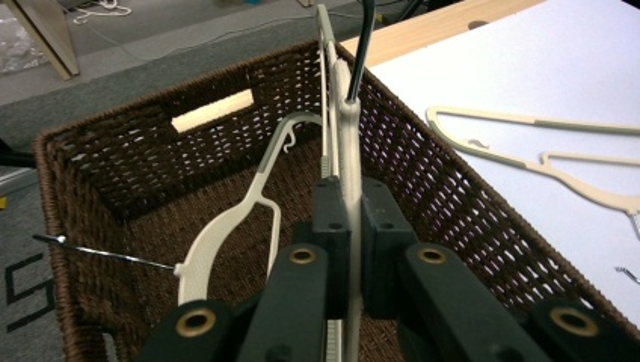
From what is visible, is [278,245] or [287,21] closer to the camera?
[278,245]

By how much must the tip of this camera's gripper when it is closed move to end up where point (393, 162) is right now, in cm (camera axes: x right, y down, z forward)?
(5.9, -2.5, 19.3)

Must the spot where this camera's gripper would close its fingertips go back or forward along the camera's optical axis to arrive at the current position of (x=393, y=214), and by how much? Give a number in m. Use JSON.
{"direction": "back", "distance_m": 0.027}

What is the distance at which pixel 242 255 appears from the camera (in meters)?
0.310

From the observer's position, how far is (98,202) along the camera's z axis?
27.8cm

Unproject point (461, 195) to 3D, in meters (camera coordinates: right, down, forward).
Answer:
(0.105, 0.011, 0.244)

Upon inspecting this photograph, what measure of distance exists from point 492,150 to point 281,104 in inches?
10.11

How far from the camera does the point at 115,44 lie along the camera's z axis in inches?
61.64

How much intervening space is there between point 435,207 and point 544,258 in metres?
0.092

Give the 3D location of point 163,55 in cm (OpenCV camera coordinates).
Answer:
(-73.1, -59.0, 152.3)

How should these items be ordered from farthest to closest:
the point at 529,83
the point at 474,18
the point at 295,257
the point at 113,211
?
1. the point at 474,18
2. the point at 529,83
3. the point at 113,211
4. the point at 295,257

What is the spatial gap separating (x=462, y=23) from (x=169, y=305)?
61.9cm

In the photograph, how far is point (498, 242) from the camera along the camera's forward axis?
229mm

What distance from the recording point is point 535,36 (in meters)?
0.520

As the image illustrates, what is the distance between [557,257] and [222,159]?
1.000ft

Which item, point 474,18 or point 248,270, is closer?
point 248,270

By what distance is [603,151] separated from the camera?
39.3 centimetres

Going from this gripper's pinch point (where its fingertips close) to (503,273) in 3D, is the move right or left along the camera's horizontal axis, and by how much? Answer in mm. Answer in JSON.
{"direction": "right", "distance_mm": 124}

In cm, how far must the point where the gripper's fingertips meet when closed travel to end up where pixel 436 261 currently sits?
4.7

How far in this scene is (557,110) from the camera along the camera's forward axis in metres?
0.430

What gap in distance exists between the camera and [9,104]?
1.323m

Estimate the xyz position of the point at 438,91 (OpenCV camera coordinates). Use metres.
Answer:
(0.162, -0.123, 0.448)

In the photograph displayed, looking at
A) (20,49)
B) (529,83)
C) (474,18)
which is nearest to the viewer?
(529,83)

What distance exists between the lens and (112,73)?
1.446 metres

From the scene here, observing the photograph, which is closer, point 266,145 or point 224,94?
point 224,94

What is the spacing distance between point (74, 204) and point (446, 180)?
275 millimetres

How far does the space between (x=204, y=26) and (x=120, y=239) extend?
164.1 centimetres
